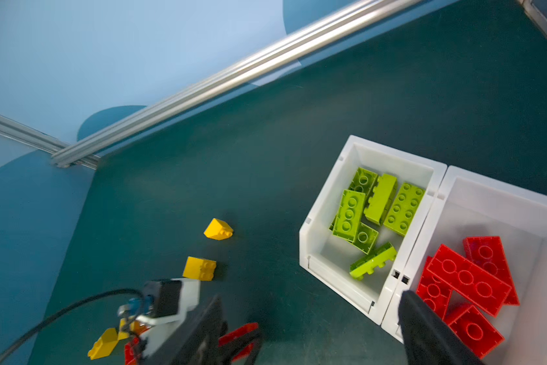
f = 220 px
- If the studded yellow lego at x=106, y=343 and the red lego at x=479, y=287 were towed in a line straight toward the camera, would the studded yellow lego at x=106, y=343 be in front?
- No
- If the red lego at x=479, y=287 were slid straight up to the top edge of the photo, would it still be in the right half?
- Yes
- Does moving the studded yellow lego at x=106, y=343 leftward, as the camera sees it, eat into the gap between it and the red lego at x=479, y=287?
- No
- Someone ordered these by distance from the lens, farthest first: the studded yellow lego at x=106, y=343, then the red lego at x=479, y=287. Is that wrong or correct?
- Correct
- If the studded yellow lego at x=106, y=343 were pushed directly away from the centre of the photo, which way would it move in the image, right or left?
- Left
